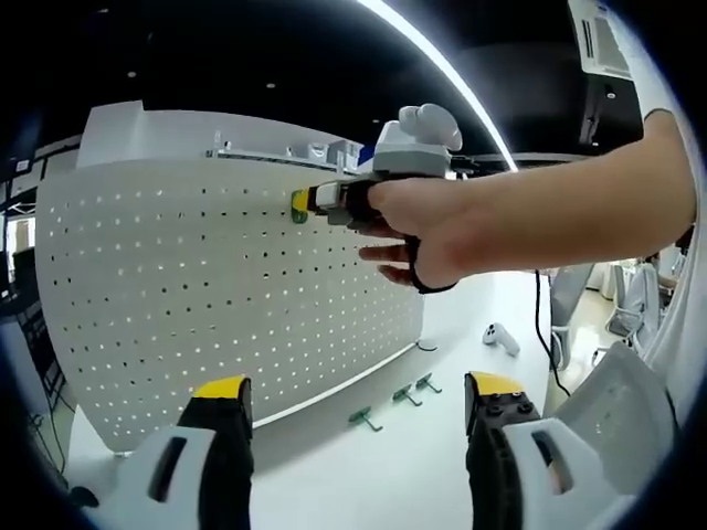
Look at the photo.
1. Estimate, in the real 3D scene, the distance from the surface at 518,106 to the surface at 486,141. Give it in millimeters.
1358 millimeters
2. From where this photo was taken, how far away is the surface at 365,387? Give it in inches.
15.9 inches
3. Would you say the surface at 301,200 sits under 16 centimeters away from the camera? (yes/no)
no
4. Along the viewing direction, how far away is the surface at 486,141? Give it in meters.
3.495 meters
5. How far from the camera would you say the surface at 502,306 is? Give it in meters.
0.819 meters
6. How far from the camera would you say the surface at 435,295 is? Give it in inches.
39.8 inches
